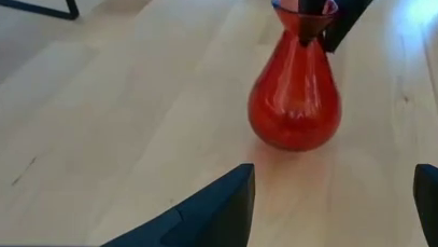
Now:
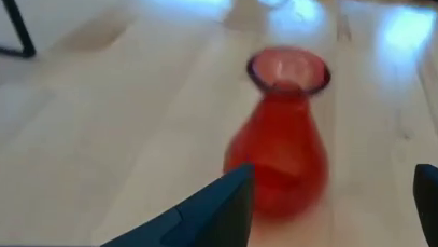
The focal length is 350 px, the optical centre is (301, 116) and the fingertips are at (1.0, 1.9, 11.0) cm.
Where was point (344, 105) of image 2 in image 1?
[353, 69]
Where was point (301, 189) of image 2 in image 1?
[313, 131]
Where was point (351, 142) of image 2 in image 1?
[357, 102]
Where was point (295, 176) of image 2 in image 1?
[308, 117]
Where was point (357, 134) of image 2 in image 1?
[363, 95]
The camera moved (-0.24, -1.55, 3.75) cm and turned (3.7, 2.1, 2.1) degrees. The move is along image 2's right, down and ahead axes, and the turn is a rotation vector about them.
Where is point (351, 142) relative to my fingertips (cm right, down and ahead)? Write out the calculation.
In image 1: (357, 102)
Lens distortion: small
Without the rotation = (357, 102) rotated by (-3.7, -2.1, -2.1) degrees = (344, 123)
Disparity in y = 123 - 142 = -19 px
Pixels from centre = 123 - 116 = 7 px
Depth = (focal length * move down - pixels from centre * move ahead) / disparity = (350 * (-1.55) - 7 * 3.75) / (-19) = (-542.5 - 26.25) / (-19) = -568.75 / (-19) = 29.9 cm
Right of the camera = (x - centre x) * depth / focal length = (351 - 301) * 29.9 / 350 = 4.3 cm
Down from the camera = (y - centre y) * depth / focal length = (142 - 116) * 29.9 / 350 = 2.2 cm
Offset = (right, down, depth) - fingertips = (4.3, 2.2, 29.9) - (1.0, 1.9, 11.0) = (3.3, 0.3, 18.9) cm
Between the fingers? no
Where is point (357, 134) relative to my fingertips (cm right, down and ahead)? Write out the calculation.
In image 1: (363, 95)
Lens distortion: small
Without the rotation = (363, 95) rotated by (-3.7, -2.1, -2.1) degrees = (349, 116)
Disparity in y = 116 - 134 = -18 px
Pixels from centre = 116 - 116 = 0 px
Depth = (focal length * move down - pixels from centre * move ahead) / disparity = (350 * (-1.55) - 0 * 3.75) / (-18) = (-542.5 - 0) / (-18) = -542.5 / (-18) = 30.1 cm
Right of the camera = (x - centre x) * depth / focal length = (357 - 301) * 30.1 / 350 = 4.8 cm
Down from the camera = (y - centre y) * depth / focal length = (134 - 116) * 30.1 / 350 = 1.5 cm
Offset = (right, down, depth) - fingertips = (4.8, 1.5, 30.1) - (1.0, 1.9, 11.0) = (3.8, -0.4, 19.1) cm
Between the fingers? no
